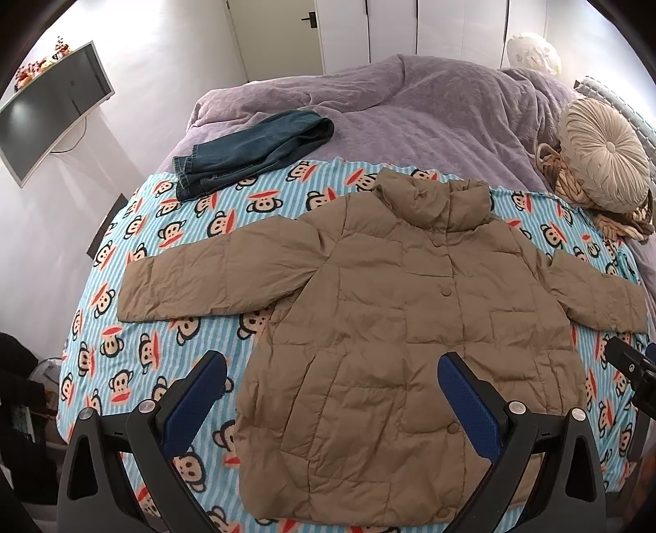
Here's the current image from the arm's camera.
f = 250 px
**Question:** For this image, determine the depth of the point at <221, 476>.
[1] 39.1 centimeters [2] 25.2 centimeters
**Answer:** [2] 25.2 centimeters

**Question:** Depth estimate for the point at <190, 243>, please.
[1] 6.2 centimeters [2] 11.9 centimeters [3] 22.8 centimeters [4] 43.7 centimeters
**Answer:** [4] 43.7 centimeters

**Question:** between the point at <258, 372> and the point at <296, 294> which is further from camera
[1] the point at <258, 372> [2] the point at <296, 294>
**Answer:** [2] the point at <296, 294>

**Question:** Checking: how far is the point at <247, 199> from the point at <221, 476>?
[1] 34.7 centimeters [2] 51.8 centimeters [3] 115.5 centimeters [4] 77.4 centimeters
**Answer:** [2] 51.8 centimeters

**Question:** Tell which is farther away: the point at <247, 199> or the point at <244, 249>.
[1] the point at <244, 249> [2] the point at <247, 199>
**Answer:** [2] the point at <247, 199>

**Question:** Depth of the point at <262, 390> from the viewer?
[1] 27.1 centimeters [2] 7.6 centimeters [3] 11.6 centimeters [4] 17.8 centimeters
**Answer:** [1] 27.1 centimeters

